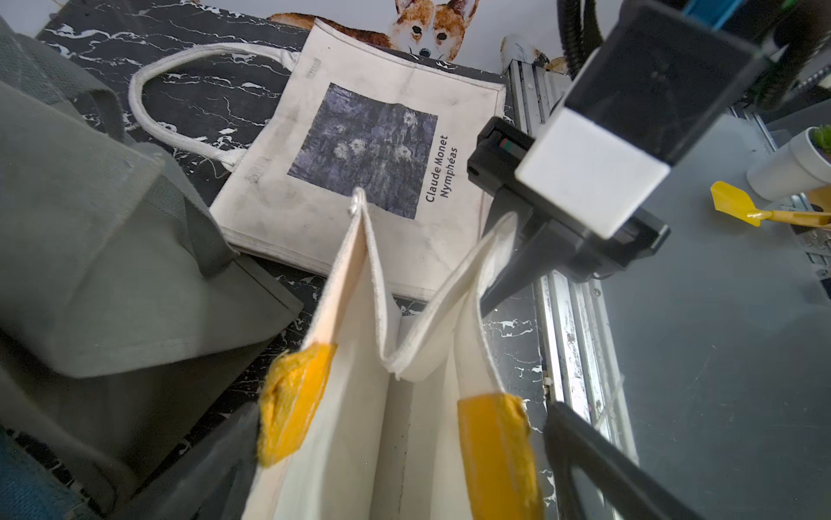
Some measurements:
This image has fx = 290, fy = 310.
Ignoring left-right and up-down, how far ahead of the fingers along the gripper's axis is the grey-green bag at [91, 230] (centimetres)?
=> 4.3 centimetres
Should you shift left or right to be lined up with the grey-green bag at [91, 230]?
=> left
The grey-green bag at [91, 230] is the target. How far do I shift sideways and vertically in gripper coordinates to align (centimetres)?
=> 12.3 centimetres left / 4.5 centimetres up
